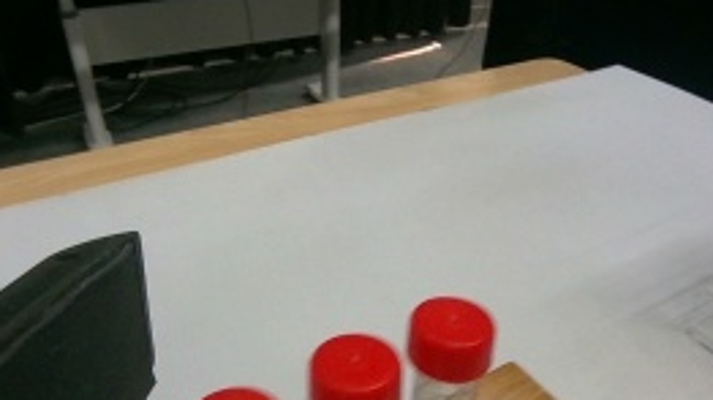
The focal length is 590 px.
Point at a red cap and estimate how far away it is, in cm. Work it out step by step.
Location: (355, 368)
Edge pixels: (311, 382), (398, 382)
Size in pixels = 398 - 311 = 87 px
True size ≈ 1.8 cm
Distance = focal length * true size / size in pixels = 590 * 1.8 / 87 = 12.2 cm
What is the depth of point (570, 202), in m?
0.440
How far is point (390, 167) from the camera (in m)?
0.469
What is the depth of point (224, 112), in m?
1.948
